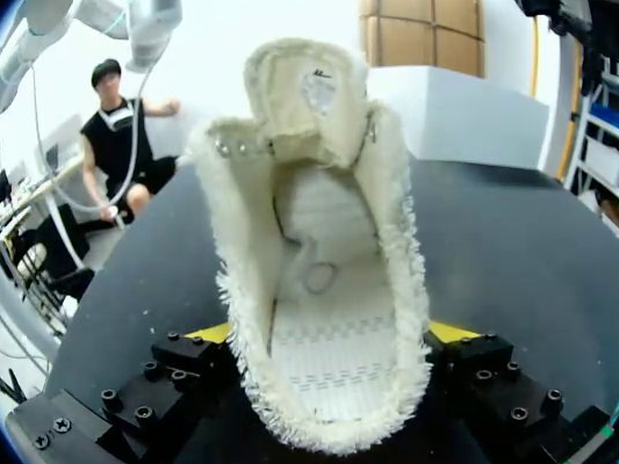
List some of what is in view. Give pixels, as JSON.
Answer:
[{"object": "shoe", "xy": [322, 309]}]

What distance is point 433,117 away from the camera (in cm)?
28.5

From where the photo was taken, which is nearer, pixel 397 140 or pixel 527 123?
pixel 397 140

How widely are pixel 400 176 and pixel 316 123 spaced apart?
0.082 m

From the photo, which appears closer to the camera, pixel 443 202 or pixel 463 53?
pixel 443 202

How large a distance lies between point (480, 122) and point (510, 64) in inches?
64.74

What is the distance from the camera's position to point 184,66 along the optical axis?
113.1 centimetres

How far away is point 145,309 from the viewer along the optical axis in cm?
13.6

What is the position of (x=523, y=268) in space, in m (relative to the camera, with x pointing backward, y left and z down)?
(-0.133, -0.161, 0.027)

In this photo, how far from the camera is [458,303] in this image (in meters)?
0.122

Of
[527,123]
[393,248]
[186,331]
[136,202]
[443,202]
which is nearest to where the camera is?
[393,248]

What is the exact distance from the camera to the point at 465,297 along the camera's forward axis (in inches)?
4.90

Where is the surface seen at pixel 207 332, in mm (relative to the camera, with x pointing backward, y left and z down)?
(-91, 43, 41)

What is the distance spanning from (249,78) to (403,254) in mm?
129

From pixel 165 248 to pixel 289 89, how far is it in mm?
162

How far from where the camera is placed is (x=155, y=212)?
250 millimetres

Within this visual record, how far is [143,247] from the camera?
195 millimetres

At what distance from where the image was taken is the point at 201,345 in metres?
0.076
